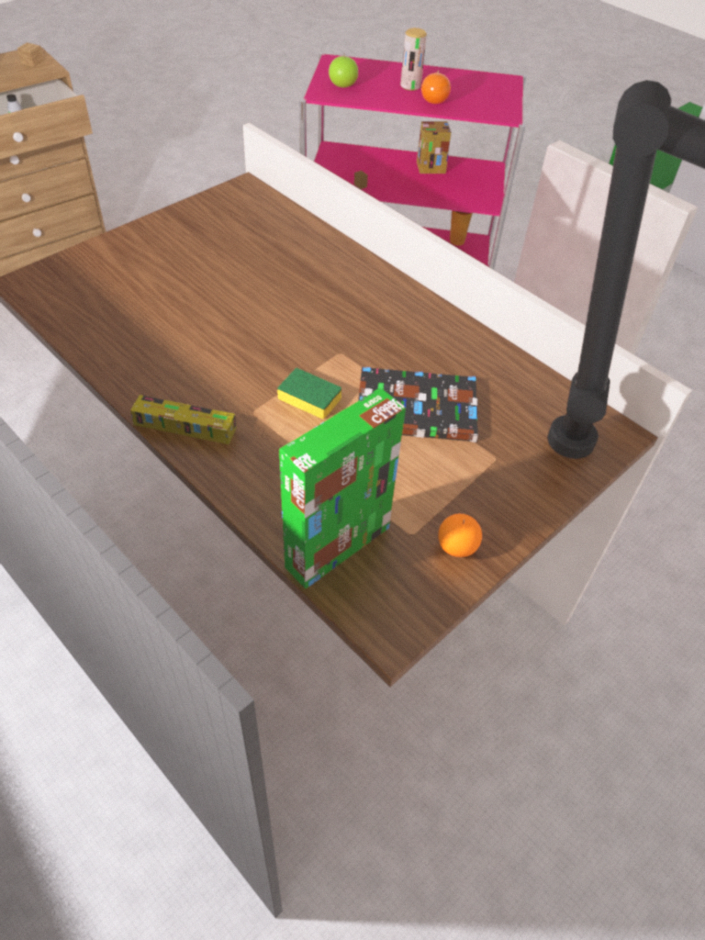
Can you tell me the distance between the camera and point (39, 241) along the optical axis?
2.88 meters

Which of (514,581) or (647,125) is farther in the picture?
(514,581)

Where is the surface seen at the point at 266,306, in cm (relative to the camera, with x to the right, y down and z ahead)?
(-19.5, -37.3, 175.1)

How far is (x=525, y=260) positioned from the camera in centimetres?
267.6

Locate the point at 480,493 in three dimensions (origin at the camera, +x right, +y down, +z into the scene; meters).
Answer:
(0.238, 0.044, 1.432)

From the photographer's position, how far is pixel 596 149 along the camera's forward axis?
12.645 ft

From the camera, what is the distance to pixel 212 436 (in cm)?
147.3

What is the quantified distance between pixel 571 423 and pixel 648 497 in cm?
113.0

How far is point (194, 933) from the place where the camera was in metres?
1.63

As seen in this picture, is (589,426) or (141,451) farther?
(141,451)

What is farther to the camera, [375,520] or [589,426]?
[589,426]

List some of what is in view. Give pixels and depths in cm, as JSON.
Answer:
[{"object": "box", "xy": [340, 485], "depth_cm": 114.3}]

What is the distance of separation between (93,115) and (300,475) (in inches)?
138.89

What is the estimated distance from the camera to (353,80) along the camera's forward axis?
1956mm

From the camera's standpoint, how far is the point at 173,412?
1473mm

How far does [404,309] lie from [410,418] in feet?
1.19

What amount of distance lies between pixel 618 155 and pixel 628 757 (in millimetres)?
1456

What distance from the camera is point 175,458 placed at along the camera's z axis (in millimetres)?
1454
